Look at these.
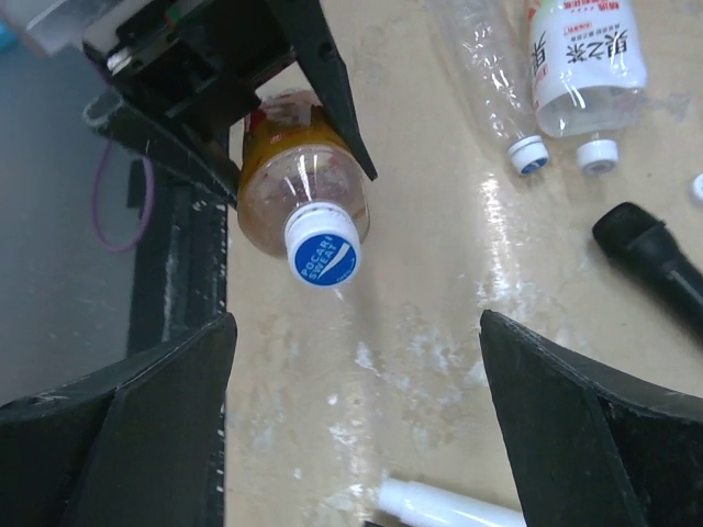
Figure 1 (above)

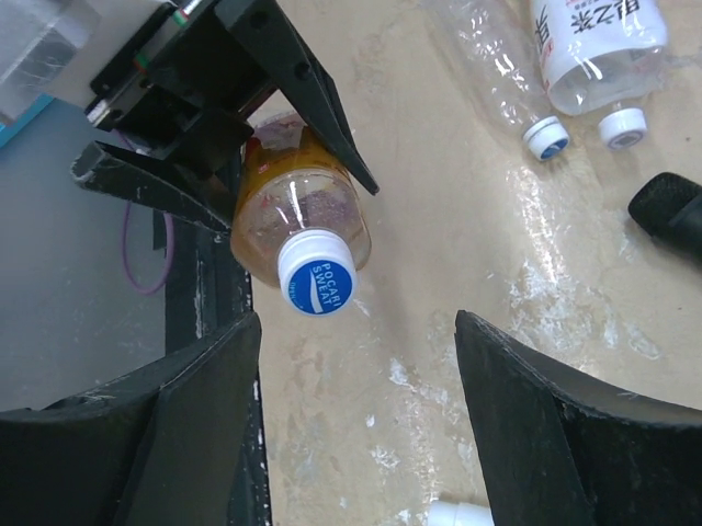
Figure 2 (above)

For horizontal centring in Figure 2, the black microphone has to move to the left.
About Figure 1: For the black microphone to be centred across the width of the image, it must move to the left.
